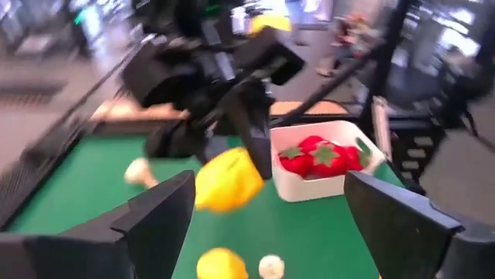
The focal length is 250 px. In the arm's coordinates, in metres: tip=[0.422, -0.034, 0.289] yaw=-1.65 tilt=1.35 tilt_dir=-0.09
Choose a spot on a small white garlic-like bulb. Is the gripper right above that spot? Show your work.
Small white garlic-like bulb: pixel (272, 266)
Going straight down, the gripper lands: below the image
Error right in the image ≈ 0.025 m
Error up in the image ≈ 0.115 m
Image right, in the arm's axes = (cos(yaw), sin(yaw)) = (cos(-1.65), sin(-1.65)) = (-0.079, -0.997)
Image up, in the arm's axes = (-sin(yaw), cos(yaw)) = (0.997, -0.079)
Move = error right × image right + error up × image up = 0.025 × (-0.079, -0.997) + 0.115 × (0.997, -0.079) = (0.113, -0.034) m
Target = tip + move = (0.422, -0.034) + (0.113, -0.034) = (0.535, -0.068) m
Length of the move = √(0.113² + (-0.034)²) = 0.118 m
Lined up (within 0.02 m)? 0.118 ≥ 0.02, so no
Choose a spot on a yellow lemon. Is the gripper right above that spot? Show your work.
Yellow lemon: pixel (220, 263)
Going straight down, the gripper lands: below the image
Error right in the image ≈ -0.045 m
Error up in the image ≈ 0.110 m
Image right, in the arm's axes = (cos(yaw), sin(yaw)) = (cos(-1.65), sin(-1.65)) = (-0.079, -0.997)
Image up, in the arm's axes = (-sin(yaw), cos(yaw)) = (0.997, -0.079)
Move = error right × image right + error up × image up = -0.045 × (-0.079, -0.997) + 0.110 × (0.997, -0.079) = (0.113, 0.036) m
Target = tip + move = (0.422, -0.034) + (0.113, 0.036) = (0.535, 0.002) m
Length of the move = √(0.113² + 0.036²) = 0.119 m
Lined up (within 0.02 m)? 0.119 ≥ 0.02, so no
